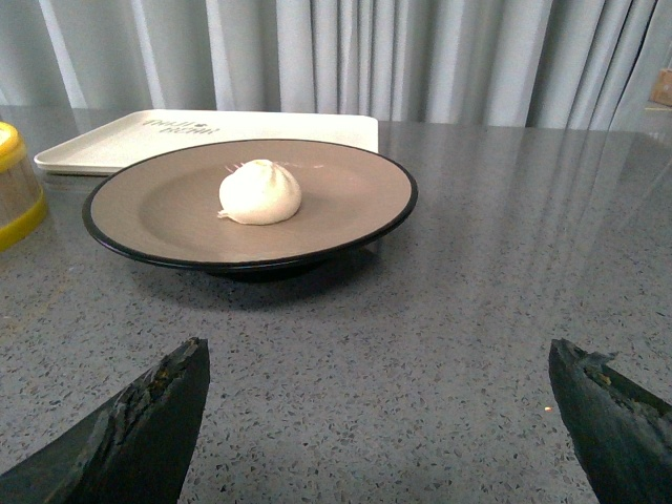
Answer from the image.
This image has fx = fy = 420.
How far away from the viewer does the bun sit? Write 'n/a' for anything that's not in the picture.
284 mm
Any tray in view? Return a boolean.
True
